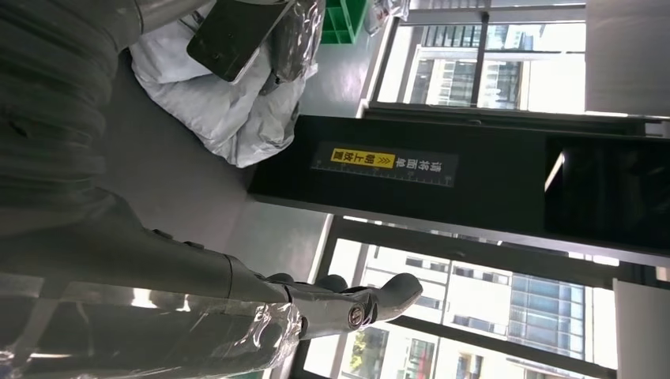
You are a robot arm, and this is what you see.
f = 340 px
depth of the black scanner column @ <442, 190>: 44.2 cm
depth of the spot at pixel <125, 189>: 32.9 cm
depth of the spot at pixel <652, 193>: 37.7 cm
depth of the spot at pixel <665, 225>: 36.1 cm
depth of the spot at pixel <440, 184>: 44.6 cm
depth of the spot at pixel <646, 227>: 36.6 cm
